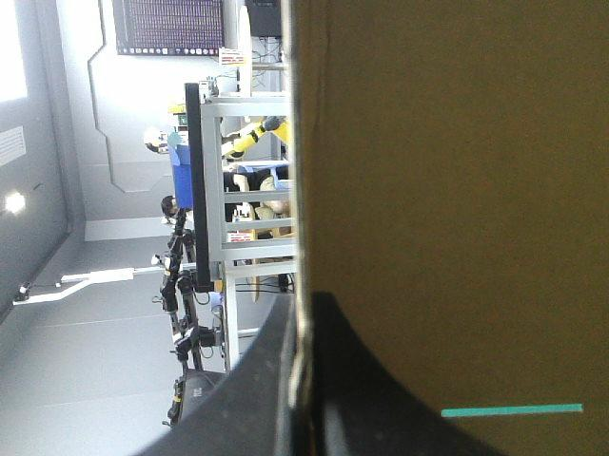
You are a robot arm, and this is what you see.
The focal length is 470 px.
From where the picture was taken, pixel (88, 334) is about 357.5 cm away.
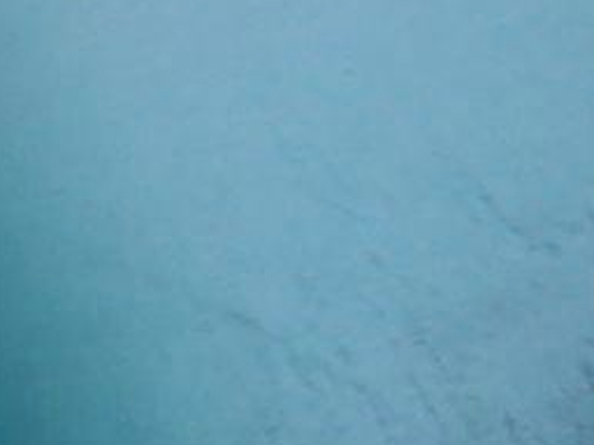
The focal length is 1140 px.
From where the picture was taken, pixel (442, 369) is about 38.9 cm away.
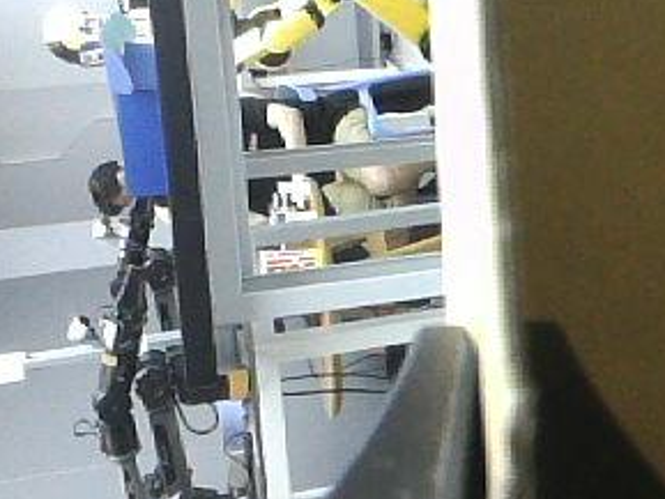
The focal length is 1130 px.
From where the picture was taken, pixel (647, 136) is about 13.8 cm away.
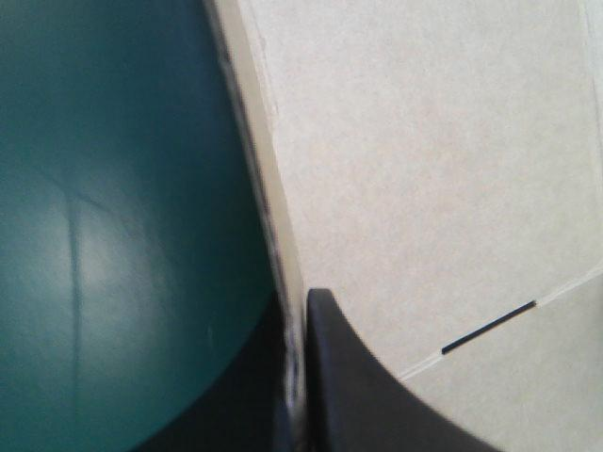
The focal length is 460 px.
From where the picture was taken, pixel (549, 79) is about 26.2 cm away.
